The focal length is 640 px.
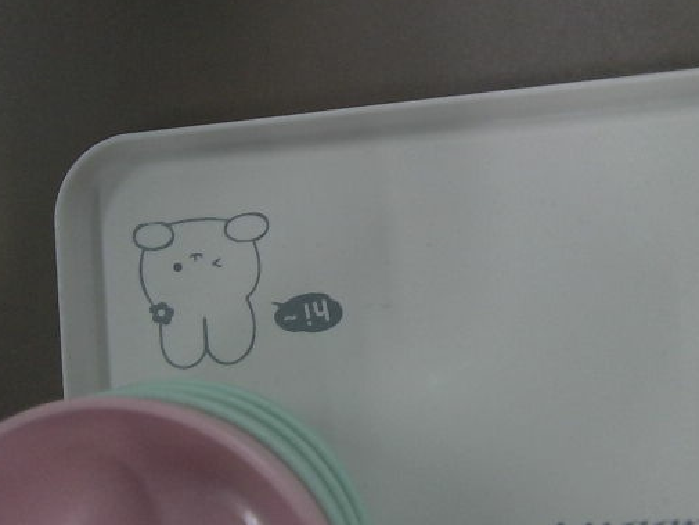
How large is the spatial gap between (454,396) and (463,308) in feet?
0.116

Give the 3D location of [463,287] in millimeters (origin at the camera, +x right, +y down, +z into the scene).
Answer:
(45, 10, 257)

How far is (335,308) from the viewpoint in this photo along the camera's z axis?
263 mm

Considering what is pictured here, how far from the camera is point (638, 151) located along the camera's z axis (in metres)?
0.250

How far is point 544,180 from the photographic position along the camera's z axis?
0.834 ft

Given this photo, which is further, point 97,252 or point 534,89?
point 97,252

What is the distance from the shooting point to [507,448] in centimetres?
25.2

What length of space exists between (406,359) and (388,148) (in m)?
0.086

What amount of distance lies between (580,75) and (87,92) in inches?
8.27

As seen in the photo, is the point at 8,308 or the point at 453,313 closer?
the point at 453,313

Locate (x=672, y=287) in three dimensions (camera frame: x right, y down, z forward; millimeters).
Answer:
(123, 10, 247)

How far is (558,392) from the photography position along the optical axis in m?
0.250

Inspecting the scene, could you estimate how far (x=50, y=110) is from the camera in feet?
0.938

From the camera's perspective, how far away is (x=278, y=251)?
0.876 ft

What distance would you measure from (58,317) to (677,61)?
0.912ft

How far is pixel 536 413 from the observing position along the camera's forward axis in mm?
251

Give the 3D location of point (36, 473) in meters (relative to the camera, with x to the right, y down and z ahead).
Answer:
(-0.101, 0.068, 0.205)

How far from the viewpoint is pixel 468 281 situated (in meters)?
0.257

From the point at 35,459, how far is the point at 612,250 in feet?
0.718

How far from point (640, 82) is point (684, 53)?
2.2cm
